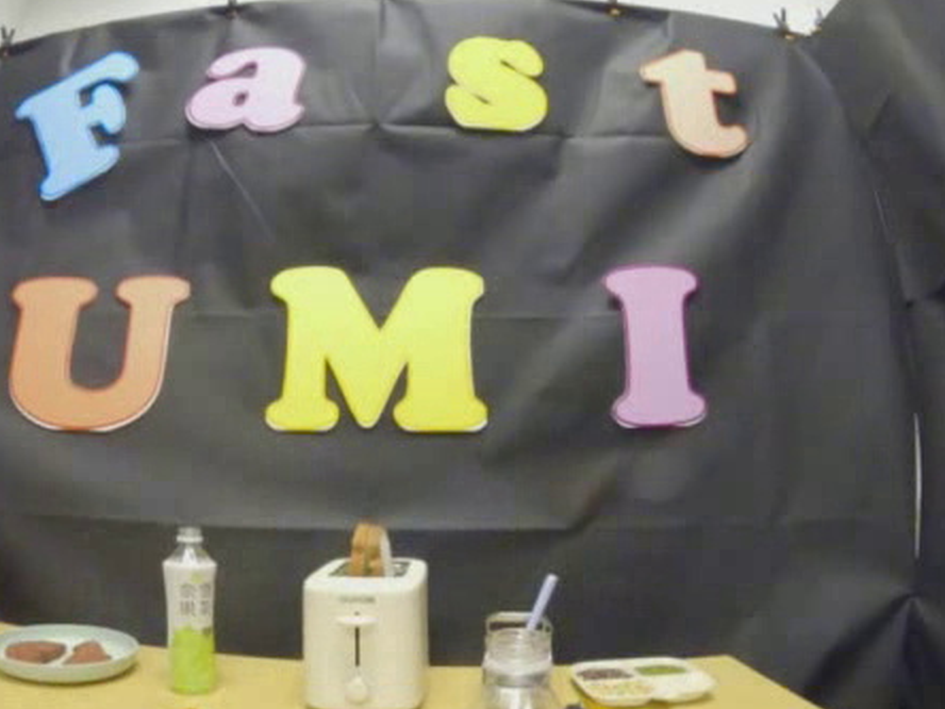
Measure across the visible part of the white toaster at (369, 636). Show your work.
Actual size: about 12.5 cm
Edge pixels: (303, 636), (426, 636)
Apparent size = 426 - 303 = 123 px
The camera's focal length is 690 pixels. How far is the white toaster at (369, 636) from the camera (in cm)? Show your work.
Depth = focal length * actual size / apparent size = 690 * 12.5 / 123 = 70.1 cm
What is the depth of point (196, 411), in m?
1.022
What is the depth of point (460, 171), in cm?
105.7
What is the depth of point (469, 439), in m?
1.011
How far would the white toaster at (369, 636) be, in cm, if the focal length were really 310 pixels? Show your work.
Depth = focal length * actual size / apparent size = 310 * 12.5 / 123 = 31.5 cm
